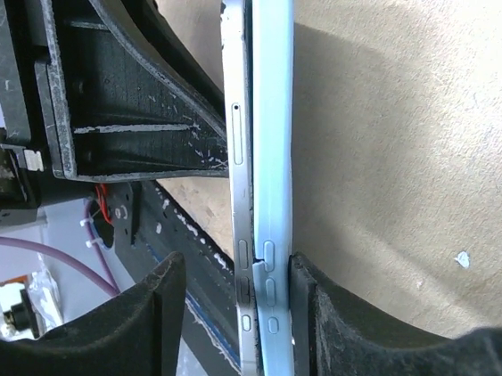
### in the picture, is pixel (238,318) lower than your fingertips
Yes.

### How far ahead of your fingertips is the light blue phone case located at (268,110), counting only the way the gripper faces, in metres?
The axial distance from the jaws to the light blue phone case located at (268,110) is 0.019 metres.

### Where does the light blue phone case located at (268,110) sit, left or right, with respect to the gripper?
To grasp the light blue phone case located at (268,110), the jaws have to slide right.

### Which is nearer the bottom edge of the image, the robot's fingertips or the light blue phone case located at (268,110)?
The robot's fingertips are closer to the bottom edge than the light blue phone case located at (268,110).

